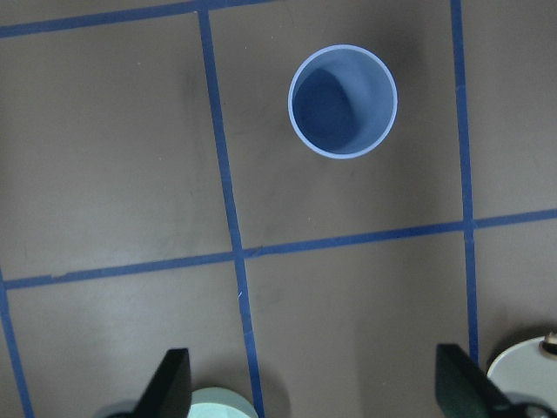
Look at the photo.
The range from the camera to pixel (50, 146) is 15in.
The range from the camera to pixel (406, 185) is 16in.
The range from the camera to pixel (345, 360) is 17in.
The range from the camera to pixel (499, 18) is 15in.
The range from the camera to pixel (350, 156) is 12in.
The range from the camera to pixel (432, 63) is 15in.
